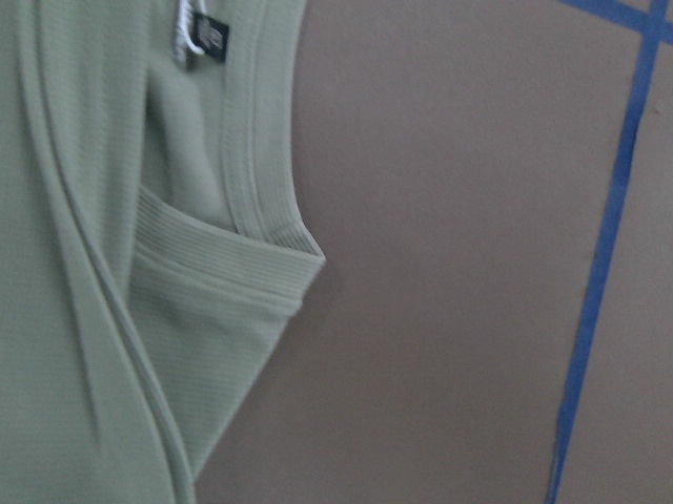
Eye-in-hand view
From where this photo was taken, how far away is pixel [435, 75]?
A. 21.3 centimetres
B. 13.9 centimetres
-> A. 21.3 centimetres
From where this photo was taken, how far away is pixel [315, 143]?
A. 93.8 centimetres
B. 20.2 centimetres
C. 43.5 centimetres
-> B. 20.2 centimetres
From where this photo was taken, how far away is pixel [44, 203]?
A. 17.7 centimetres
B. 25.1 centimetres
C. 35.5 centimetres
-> A. 17.7 centimetres
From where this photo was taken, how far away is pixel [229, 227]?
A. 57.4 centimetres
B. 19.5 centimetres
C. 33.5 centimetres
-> B. 19.5 centimetres
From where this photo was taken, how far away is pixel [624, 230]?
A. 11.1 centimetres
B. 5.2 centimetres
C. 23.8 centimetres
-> C. 23.8 centimetres
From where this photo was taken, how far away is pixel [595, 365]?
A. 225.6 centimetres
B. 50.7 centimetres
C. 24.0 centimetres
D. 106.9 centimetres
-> C. 24.0 centimetres
